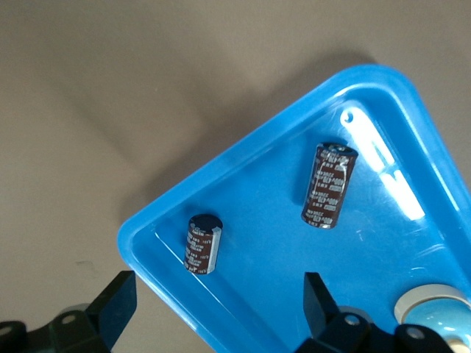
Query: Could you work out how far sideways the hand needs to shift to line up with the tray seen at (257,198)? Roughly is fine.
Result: It's 3 centimeters to the right.
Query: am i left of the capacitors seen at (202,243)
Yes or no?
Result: no
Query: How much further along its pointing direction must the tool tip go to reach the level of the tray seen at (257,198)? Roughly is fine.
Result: The tray seen at (257,198): 9 centimeters.
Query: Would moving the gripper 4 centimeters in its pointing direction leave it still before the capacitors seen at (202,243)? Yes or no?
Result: yes
